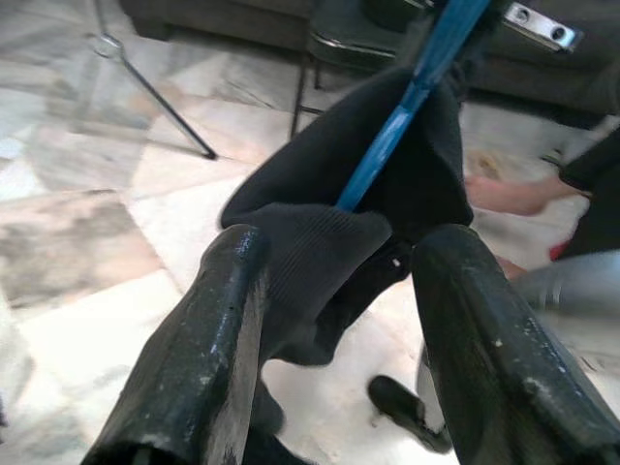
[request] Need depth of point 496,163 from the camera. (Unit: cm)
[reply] 118.1
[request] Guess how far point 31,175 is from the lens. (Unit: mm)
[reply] 999
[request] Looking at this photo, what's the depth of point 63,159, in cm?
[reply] 103.9
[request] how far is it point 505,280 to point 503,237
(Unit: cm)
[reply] 111.0
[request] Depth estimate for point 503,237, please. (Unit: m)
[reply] 1.065
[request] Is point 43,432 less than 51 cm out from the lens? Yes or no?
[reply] no
